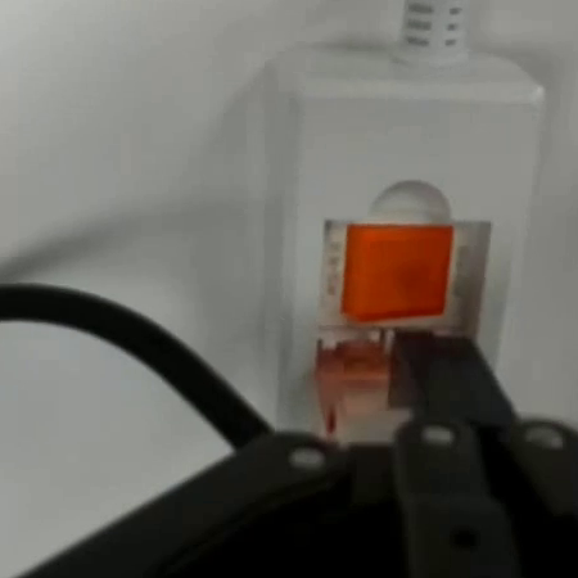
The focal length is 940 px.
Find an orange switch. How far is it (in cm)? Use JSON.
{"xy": [398, 257], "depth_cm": 18.6}
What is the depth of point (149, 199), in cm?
22.2
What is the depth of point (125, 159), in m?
0.217
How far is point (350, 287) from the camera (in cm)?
18.7
